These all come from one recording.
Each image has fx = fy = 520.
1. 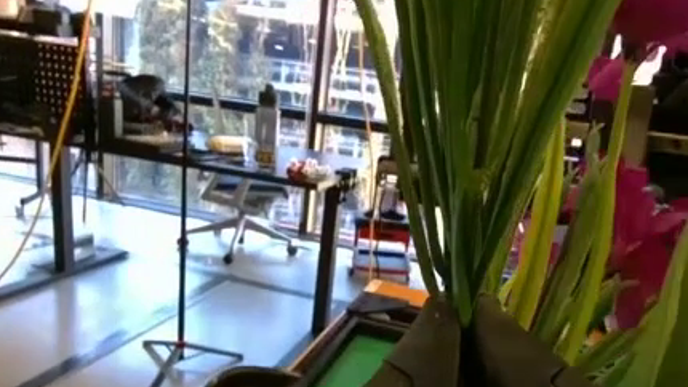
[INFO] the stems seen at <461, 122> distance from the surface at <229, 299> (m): 2.73
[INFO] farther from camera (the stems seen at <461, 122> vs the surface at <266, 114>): surface at <266, 114>
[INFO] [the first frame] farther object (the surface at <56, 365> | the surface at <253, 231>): surface at <253, 231>
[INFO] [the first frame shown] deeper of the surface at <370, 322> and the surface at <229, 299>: surface at <229, 299>
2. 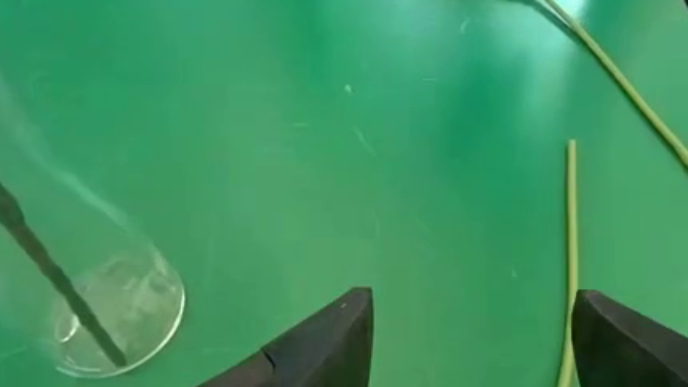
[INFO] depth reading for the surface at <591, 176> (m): 0.27
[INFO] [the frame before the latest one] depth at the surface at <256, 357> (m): 2.18
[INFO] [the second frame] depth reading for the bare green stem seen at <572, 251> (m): 0.24
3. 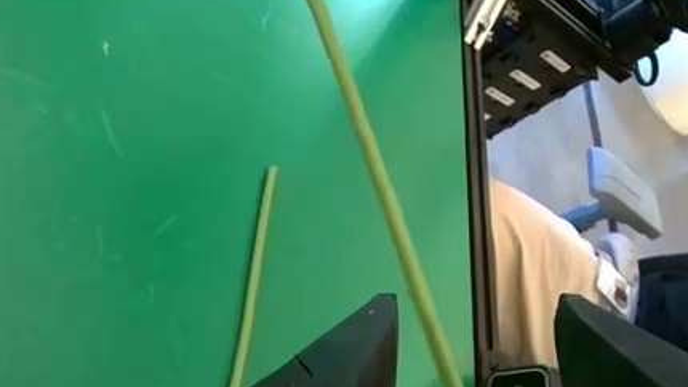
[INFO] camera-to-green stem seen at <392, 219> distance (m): 0.33
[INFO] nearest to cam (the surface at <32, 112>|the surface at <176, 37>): surface at <32, 112>
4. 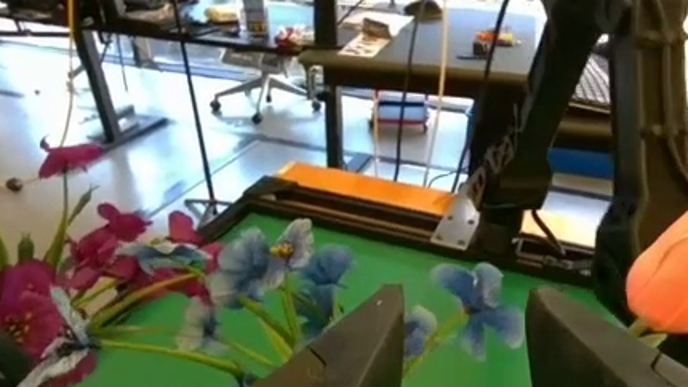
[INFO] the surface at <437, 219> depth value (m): 0.74
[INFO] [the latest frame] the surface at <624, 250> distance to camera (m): 0.32
